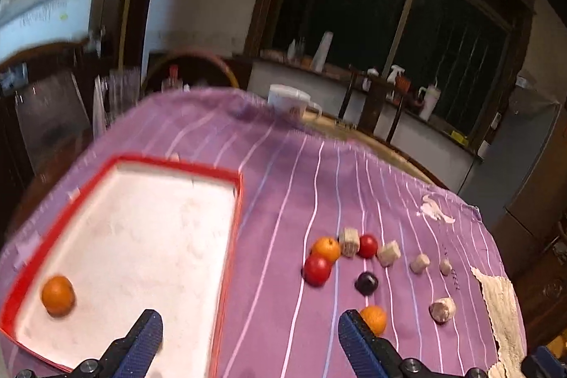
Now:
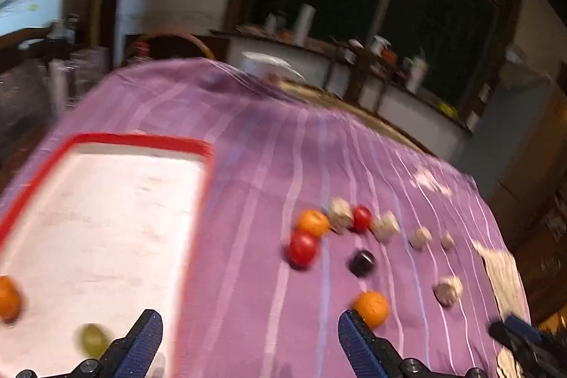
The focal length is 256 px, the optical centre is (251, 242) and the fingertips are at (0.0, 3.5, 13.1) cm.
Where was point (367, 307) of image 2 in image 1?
[368, 318]
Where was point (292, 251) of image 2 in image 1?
[308, 271]
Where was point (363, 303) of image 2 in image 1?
[365, 315]
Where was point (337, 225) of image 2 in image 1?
[347, 251]
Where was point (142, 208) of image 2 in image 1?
[181, 226]
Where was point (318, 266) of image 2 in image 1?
[330, 284]
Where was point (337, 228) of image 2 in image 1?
[347, 254]
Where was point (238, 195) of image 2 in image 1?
[263, 220]
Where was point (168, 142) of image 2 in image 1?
[204, 168]
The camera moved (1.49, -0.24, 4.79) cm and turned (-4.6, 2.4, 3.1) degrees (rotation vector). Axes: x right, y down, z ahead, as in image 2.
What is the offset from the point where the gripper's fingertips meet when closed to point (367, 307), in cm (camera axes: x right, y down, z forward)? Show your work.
Match in image 1: (368, 318)
Lens distortion: too large to triangulate
Depth ≈ 19.7 cm
Right of the camera ≈ 9.9 cm
Down from the camera ≈ 5.6 cm
From the fingertips = (right, down, depth) − fingertips = (9.9, 5.6, 19.7) − (0.0, 3.5, 13.1) = (9.9, 2.1, 6.6) cm
Would closing now pinch that exact spot? no
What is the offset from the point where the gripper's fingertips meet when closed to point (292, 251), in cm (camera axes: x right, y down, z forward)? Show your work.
Match in image 1: (308, 271)
Lens distortion: small
Without the rotation = (308, 271) rotated by (4.6, -2.4, -3.1) degrees = (297, 247)
Parallax in x = 297 − 292 = 5 px, too small to triangulate
Depth ≈ 23.0 cm
Right of the camera = (x − centre x) × depth / focal length = (292 − 251) × 23.0 / 256 = 3.7 cm
Down from the camera = (y − centre y) × depth / focal length = (251 − 242) × 23.0 / 256 = 0.8 cm
From the fingertips = (right, down, depth) − fingertips = (3.7, 0.8, 23.0) − (0.0, 3.5, 13.1) = (3.7, -2.7, 9.9) cm
Would closing now pinch that exact spot? no
